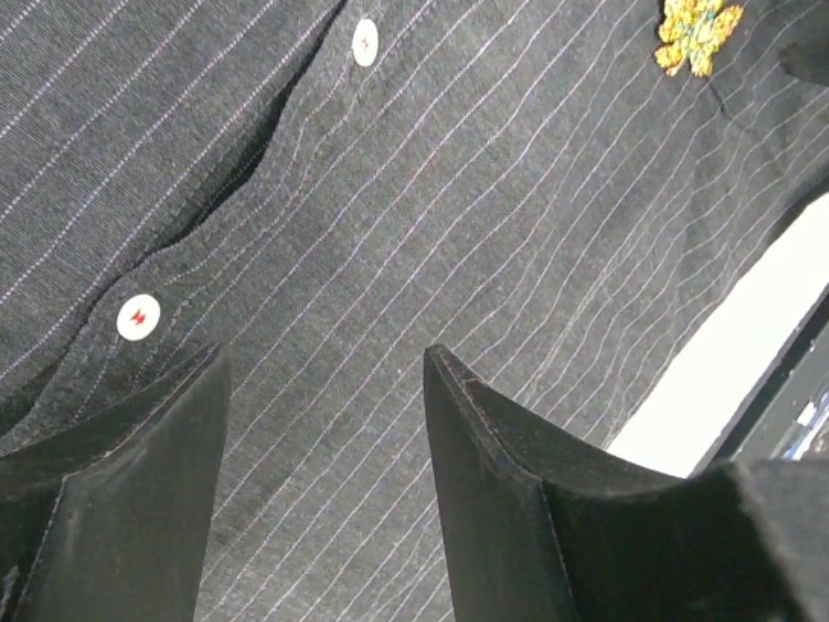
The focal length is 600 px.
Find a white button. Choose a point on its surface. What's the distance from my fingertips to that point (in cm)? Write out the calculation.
Where the fingertips would meet: pixel (325, 357), depth ≈ 14.9 cm
White button: pixel (139, 316), depth ≈ 14.4 cm
Ahead = object depth - fingertip depth = 14.4 - 14.9 = -0.5 cm
Right of the fingertips ≈ -4.5 cm
Down from the fingertips ≈ -1.0 cm
Total distance = √(ahead² + right² + down²) = √((-0.5)² + (-4.5)² + (-1.0)²) = 4.6 cm
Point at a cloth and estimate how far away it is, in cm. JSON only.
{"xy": [119, 105], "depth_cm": 13.5}
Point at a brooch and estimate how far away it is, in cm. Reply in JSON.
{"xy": [694, 29], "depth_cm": 22.4}
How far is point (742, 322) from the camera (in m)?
0.316
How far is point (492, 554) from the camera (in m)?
0.077
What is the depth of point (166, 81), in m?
0.138
